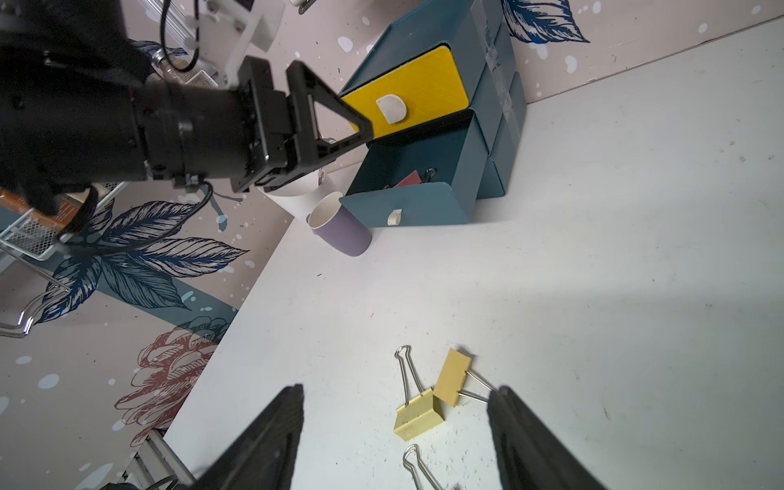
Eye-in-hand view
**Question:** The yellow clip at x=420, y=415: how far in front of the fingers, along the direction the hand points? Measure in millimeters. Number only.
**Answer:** 119

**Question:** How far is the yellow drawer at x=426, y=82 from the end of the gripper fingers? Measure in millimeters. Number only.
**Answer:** 321

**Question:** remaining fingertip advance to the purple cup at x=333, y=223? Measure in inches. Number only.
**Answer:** 14.6

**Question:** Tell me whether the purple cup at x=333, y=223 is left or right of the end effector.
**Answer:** left

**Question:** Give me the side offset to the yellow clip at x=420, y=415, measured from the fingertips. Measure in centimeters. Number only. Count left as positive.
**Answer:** -2.7

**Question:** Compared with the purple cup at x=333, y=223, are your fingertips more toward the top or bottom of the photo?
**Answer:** bottom

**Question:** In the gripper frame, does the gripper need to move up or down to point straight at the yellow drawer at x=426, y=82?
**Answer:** up

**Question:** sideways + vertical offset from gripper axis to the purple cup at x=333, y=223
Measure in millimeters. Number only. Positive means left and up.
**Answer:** [105, -95]

